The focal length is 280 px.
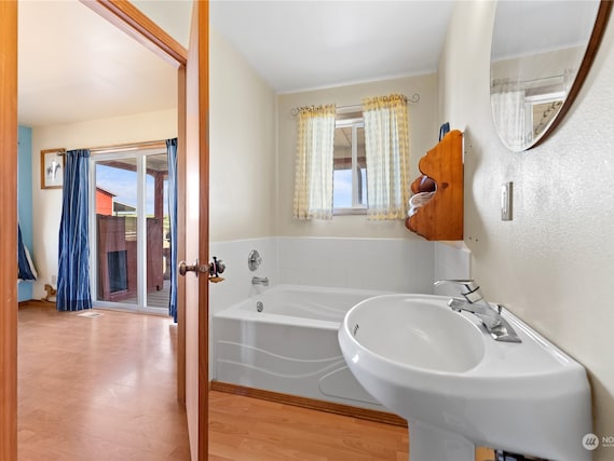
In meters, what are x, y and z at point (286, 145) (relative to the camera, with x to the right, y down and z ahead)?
(-0.20, -0.88, 2.91)

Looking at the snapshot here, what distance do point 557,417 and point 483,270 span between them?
70cm

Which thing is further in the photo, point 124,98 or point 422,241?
point 124,98

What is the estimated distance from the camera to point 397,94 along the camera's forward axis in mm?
2522

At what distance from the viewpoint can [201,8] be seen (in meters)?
1.09

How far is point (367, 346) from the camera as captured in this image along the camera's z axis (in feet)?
3.22

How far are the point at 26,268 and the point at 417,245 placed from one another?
189 inches

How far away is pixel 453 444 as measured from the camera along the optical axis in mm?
858

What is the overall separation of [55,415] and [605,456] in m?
2.40

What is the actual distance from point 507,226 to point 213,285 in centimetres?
177

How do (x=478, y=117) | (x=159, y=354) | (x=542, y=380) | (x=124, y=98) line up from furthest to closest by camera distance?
(x=124, y=98), (x=159, y=354), (x=478, y=117), (x=542, y=380)

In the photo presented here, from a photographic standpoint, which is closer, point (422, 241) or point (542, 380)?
point (542, 380)

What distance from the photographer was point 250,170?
2.49 meters

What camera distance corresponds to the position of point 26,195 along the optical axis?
12.9 feet

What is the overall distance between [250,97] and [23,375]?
2.74m

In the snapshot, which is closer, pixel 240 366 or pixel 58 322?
pixel 240 366

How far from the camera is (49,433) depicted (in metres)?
1.53

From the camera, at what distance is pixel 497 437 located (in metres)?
0.51

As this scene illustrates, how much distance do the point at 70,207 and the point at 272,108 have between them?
296 centimetres

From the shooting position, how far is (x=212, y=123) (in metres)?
1.98

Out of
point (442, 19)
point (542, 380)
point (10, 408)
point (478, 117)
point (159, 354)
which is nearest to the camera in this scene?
point (542, 380)

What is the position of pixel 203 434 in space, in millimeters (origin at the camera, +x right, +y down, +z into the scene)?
(-393, 780, 1090)

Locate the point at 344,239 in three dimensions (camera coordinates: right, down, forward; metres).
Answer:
(0.38, 0.08, 2.72)
